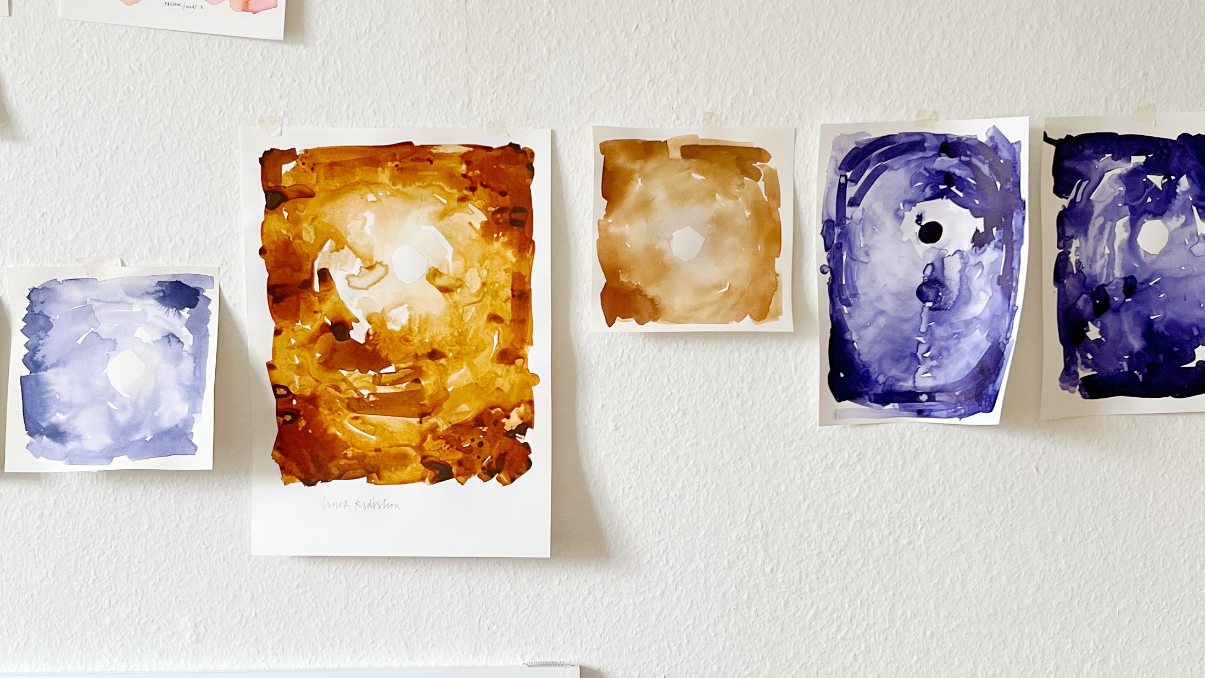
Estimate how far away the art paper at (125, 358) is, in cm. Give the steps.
Edges: (9, 369), (214, 368)
Real size ≈ 20.0 cm
Size in pixels = √((214 − 9)² + (369 − 368)²) = 205 px
Focal length ≈ 1660 px
Distance = focal length × real size ÷ size in pixels = 1660 × 20.0 ÷ 205 = 162.0 cm
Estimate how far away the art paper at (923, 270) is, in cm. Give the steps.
Edges: (923, 128), (923, 419)
Real size ≈ 28.5 cm
Size in pixels = 419 − 128 = 291 px
Distance = focal length × real size ÷ size in pixels = 1660 × 28.5 ÷ 291 = 162.6 cm
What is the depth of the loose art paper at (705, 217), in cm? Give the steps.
Edges: (693, 133), (693, 329)
Real size ≈ 19.1 cm
Size in pixels = 329 − 133 = 196 px
Distance = focal length × real size ÷ size in pixels = 1660 × 19.1 ÷ 196 = 161.8 cm
